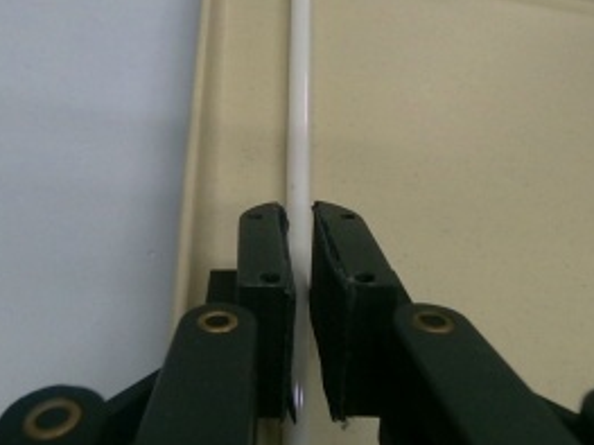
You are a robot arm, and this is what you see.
The Euclidean distance from the chopstick at 299,116 to point 574,367 measures ten centimetres.
The distance between the lens and point 554,339 is thirteen centimetres.
In camera coordinates, the chopstick at 299,116 has a depth of fifteen centimetres.
Of the pair point 491,328 and point 82,256, the one farther out is point 491,328.
The photo places point 403,236 at a depth of fourteen centimetres.
